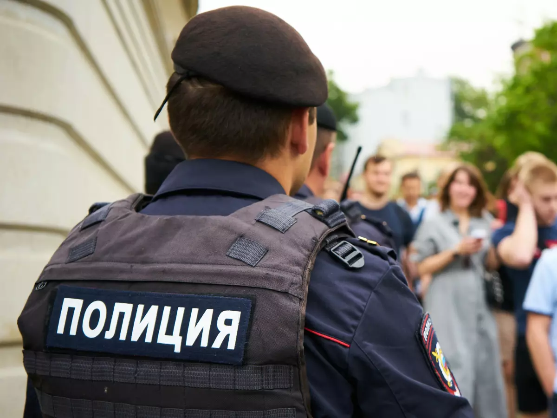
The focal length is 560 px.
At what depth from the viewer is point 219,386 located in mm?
1093

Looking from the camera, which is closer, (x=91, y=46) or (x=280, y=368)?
(x=280, y=368)

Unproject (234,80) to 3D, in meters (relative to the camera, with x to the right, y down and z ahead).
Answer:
(-0.10, -0.29, 1.26)

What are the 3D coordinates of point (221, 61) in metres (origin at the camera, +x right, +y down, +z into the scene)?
(-0.13, -0.33, 1.27)

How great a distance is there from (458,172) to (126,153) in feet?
8.62

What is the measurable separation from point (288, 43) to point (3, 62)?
59.4 inches

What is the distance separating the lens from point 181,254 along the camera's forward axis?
117cm

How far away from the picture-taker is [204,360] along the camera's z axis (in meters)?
1.11

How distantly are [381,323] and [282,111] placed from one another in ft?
1.74

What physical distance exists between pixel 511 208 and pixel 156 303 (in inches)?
139

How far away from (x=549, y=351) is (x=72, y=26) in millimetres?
2749

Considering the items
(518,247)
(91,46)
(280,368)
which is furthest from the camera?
(518,247)

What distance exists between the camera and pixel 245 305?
112 centimetres

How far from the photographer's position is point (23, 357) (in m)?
1.27

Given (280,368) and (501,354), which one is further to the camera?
(501,354)

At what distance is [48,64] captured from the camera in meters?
2.43

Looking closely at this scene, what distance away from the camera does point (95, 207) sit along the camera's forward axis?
150 centimetres

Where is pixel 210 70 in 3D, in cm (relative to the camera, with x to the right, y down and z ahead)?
(-15, -31, 127)

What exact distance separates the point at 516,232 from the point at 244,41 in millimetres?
3035

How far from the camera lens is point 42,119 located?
2451 mm

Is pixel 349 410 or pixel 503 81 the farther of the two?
pixel 503 81

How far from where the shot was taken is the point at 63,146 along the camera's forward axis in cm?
267

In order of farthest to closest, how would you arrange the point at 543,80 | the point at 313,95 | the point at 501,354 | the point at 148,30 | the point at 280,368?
the point at 543,80 → the point at 148,30 → the point at 501,354 → the point at 313,95 → the point at 280,368
